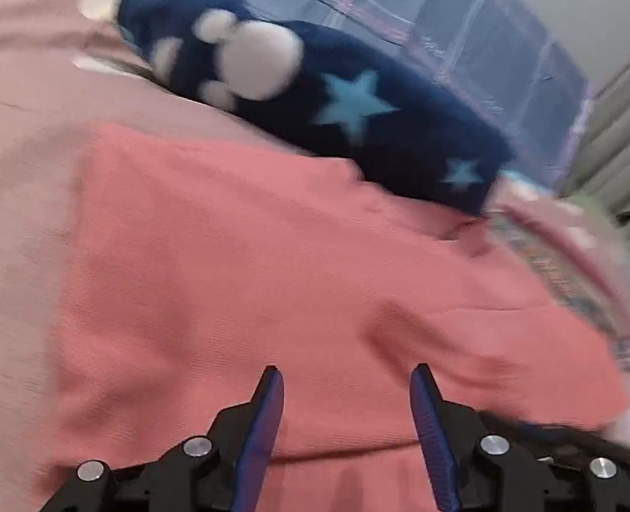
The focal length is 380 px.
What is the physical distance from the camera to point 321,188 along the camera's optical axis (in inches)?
9.30

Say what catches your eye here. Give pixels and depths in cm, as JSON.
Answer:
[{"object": "coral-pink shirt", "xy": [293, 275], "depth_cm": 17.6}]

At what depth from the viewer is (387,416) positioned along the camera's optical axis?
5.88 inches

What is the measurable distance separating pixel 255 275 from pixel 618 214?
149.6 cm

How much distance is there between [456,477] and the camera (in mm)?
66

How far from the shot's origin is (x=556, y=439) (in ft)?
0.412

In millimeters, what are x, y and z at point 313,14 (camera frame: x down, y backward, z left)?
(-492, -651, 14)

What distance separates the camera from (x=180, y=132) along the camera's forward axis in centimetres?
20.1

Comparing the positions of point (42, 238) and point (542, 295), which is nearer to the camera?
point (42, 238)

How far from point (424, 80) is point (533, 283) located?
0.239 meters

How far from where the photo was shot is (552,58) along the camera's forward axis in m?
0.901

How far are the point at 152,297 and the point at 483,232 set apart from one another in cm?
25.6

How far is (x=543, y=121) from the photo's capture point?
0.971m

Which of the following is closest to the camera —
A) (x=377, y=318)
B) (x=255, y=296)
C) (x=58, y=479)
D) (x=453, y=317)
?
(x=58, y=479)

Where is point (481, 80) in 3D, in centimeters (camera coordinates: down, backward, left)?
(-47.6, -84.7, -42.8)

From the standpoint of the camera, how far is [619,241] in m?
0.924

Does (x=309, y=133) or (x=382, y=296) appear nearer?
(x=382, y=296)

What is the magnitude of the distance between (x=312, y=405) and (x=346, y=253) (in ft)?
0.308
